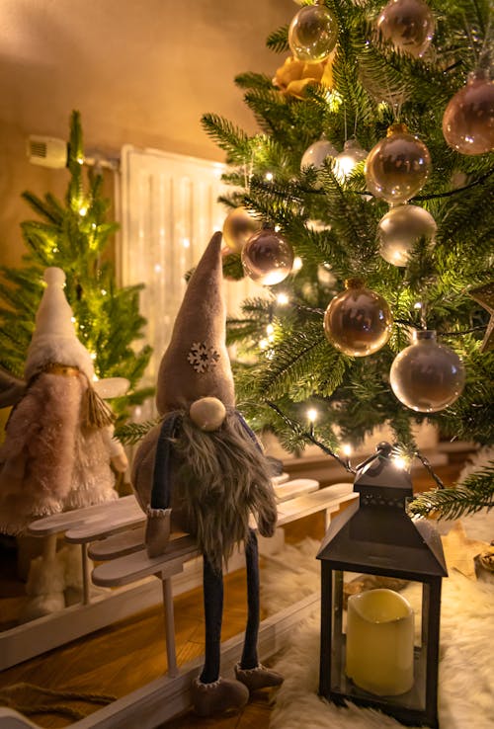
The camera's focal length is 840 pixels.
A ruler laid along the gnome figure located at (207, 474) would read about 54.2 centimeters.
Edge to edge, the gnome figure located at (207, 474) spans 15.4 centimeters.
The longest measurement of the white fur trimmed hat located at (55, 331) is around 14.6 centimeters.
The span of the black metal lantern located at (380, 617) from edge to edge is 13.0 centimeters.
The real width of the white pillar candle located at (380, 642) is roughly 7.3 centimeters.
